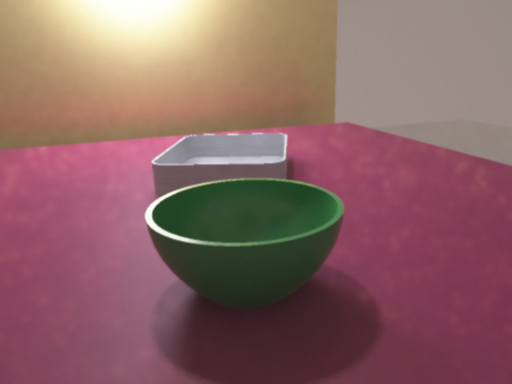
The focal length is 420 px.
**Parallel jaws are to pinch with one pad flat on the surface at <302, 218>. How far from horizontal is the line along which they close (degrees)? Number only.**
25

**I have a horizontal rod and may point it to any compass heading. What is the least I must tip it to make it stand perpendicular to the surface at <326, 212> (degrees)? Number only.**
13

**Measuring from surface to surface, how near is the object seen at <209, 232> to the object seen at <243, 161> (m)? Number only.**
0.156

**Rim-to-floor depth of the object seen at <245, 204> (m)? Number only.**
0.065

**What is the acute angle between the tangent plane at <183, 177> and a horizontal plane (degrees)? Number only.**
90

